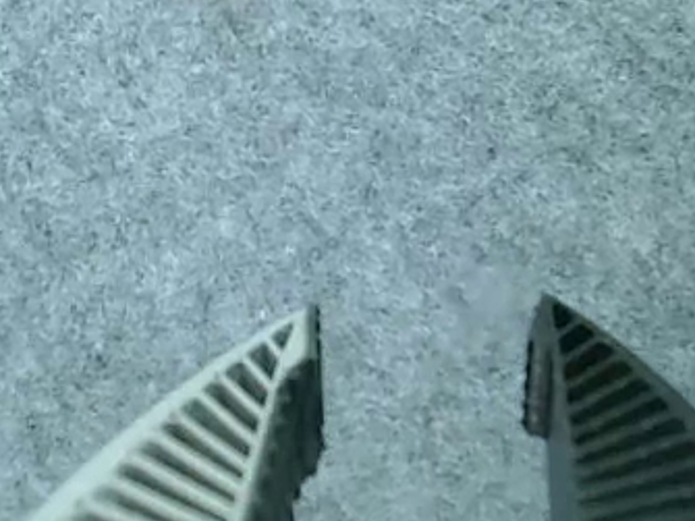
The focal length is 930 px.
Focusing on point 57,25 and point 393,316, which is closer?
point 393,316

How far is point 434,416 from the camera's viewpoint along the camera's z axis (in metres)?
0.215

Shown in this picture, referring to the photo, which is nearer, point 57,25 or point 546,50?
point 546,50

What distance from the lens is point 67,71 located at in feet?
0.803

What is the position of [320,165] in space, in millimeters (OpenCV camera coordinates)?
(-7, -23, 228)

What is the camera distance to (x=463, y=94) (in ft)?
0.729

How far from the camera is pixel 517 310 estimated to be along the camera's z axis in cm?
21.4

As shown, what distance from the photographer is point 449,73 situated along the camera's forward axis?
22.3 cm

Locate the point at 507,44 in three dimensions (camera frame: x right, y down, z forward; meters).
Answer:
(0.039, -0.052, 0.221)

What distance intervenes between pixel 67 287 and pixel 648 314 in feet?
0.457

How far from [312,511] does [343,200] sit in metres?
0.072

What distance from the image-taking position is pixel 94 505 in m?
0.098

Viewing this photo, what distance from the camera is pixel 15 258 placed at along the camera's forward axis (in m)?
0.241

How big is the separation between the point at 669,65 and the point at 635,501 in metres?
0.143

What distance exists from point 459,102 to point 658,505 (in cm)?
14.1

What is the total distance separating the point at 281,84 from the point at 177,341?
0.068 meters

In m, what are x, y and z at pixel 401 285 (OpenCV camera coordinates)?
(0.013, 0.006, 0.220)

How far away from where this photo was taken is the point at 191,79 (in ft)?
0.780

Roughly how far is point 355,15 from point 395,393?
0.093 meters

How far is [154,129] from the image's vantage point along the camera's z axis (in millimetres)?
238
